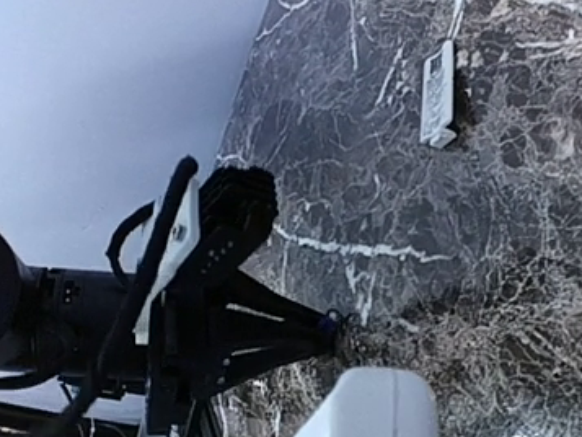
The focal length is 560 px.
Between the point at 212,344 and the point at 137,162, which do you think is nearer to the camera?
the point at 212,344

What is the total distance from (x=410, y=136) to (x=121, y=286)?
167 mm

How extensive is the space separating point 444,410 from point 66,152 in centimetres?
64.6

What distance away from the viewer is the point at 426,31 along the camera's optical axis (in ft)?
0.970

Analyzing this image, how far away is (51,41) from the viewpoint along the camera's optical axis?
667 millimetres

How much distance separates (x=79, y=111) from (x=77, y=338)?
520 millimetres

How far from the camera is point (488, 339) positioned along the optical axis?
197mm

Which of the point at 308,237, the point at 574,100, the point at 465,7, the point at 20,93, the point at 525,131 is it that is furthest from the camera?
the point at 20,93

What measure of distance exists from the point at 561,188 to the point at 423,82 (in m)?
0.125

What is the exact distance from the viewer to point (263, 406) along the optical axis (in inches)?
15.20

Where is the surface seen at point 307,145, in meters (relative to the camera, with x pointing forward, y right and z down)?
(0.426, 0.012, -0.055)

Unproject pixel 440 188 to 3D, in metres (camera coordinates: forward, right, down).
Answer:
(0.249, 0.069, -0.014)

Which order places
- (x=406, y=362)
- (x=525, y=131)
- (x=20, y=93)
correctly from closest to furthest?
(x=525, y=131) < (x=406, y=362) < (x=20, y=93)

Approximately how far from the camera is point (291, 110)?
1.593 feet

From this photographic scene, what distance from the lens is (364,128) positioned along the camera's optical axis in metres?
0.341

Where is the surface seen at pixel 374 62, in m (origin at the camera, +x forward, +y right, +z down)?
(0.349, 0.053, -0.101)

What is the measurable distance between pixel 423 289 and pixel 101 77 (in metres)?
0.591

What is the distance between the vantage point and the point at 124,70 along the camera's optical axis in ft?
2.302

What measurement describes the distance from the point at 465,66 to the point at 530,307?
0.414ft

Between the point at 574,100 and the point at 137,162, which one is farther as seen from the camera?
the point at 137,162

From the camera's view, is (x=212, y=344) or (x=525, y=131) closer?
(x=525, y=131)

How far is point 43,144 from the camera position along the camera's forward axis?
2.309 feet

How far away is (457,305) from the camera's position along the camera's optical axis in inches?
8.63
